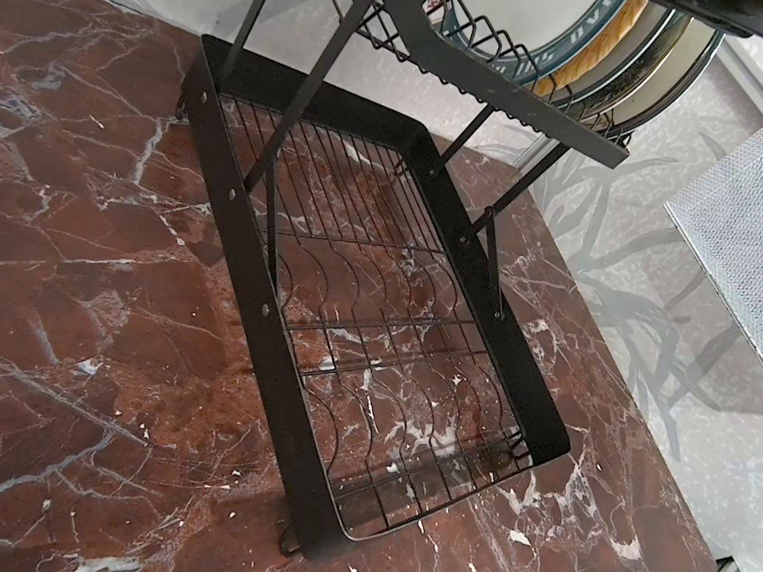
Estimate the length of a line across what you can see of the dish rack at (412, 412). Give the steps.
Physical size: about 33.8 cm
Opposite edges: (222, 245), (624, 149)
Size in the image = sqrt((624 - 222)^2 + (245 - 149)^2) = 413 px
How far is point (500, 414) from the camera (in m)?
0.55
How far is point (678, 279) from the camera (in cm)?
81.5
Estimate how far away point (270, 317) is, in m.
0.33
